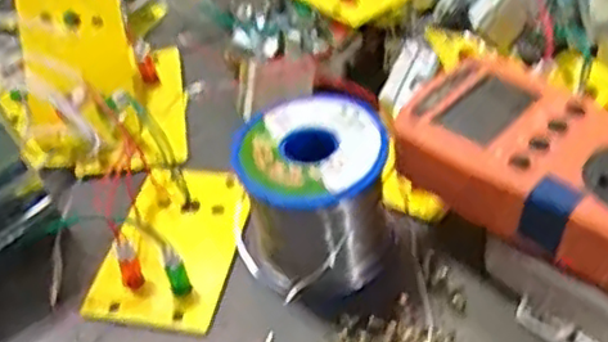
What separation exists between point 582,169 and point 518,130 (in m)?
0.031

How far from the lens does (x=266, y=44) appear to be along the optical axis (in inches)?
18.52

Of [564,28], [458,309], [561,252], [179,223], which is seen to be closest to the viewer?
[561,252]

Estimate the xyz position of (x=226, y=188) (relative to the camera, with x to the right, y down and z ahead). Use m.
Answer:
(-0.039, 0.009, 0.411)

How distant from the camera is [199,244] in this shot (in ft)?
1.266

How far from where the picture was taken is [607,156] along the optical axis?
314 millimetres

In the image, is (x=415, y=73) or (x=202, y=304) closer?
(x=202, y=304)

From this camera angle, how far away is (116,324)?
1.170ft

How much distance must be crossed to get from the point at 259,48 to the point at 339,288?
17.2cm

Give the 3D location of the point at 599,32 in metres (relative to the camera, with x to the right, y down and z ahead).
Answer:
(0.161, -0.075, 0.442)

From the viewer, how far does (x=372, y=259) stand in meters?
0.360

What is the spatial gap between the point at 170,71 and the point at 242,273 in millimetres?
160

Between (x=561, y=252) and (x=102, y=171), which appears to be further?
(x=102, y=171)

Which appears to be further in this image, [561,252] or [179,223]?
[179,223]

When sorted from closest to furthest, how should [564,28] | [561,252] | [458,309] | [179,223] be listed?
1. [561,252]
2. [458,309]
3. [179,223]
4. [564,28]

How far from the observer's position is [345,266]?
0.359 m

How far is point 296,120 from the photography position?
356 millimetres

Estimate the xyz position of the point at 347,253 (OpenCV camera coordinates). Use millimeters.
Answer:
(19, 37, 356)

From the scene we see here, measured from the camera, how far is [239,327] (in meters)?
0.355

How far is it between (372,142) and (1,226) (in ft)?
0.577

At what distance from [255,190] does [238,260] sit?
61mm

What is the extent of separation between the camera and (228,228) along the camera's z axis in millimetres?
392
